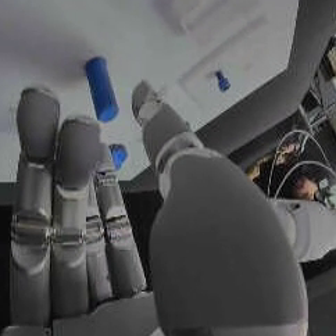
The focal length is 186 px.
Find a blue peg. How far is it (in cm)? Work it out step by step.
Position in the image: (103, 87)
Endpoints: (93, 57), (110, 122)
Size in pixels = sqrt((110 - 93)^2 + (122 - 57)^2) = 67 px
Real size: about 4.6 cm
Depth = focal length * real size / size in pixels = 186 * 4.6 / 67 = 12.8 cm
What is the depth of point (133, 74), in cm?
16.9
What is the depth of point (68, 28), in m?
0.103
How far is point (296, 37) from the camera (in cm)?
18.5
